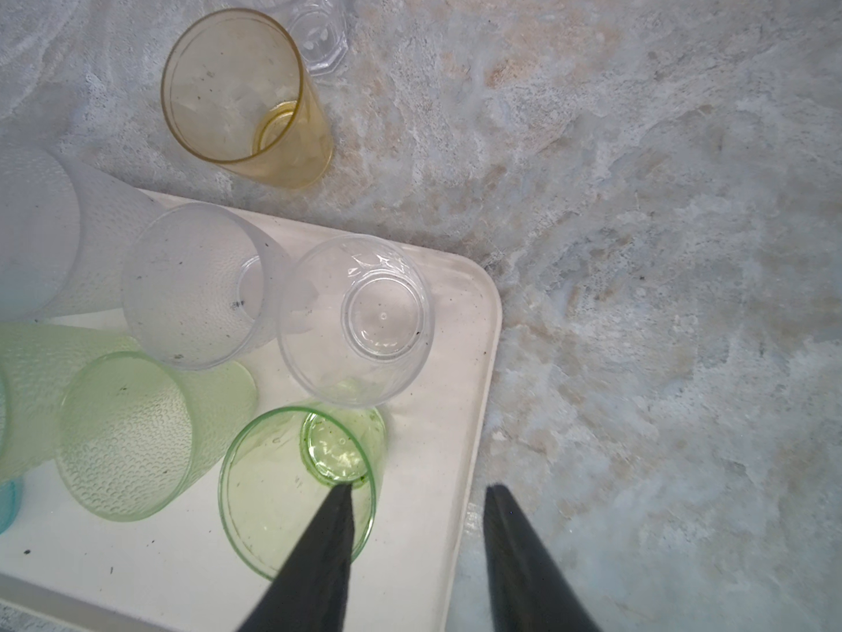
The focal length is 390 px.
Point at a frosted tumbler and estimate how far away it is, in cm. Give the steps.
Position in the image: (207, 269)
Endpoints: (184, 368), (220, 208)
Apparent span = sqrt((220 - 184)**2 + (368 - 208)**2) = 164 px
True span ~ 7.3 cm
Distance = focal length * true span / apparent span = 390 * 7.3 / 164 = 17.4 cm
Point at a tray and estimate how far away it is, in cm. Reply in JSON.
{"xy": [157, 572], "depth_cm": 26.1}
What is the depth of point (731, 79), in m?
0.244
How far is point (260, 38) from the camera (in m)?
0.207
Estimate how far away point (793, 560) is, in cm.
22.6
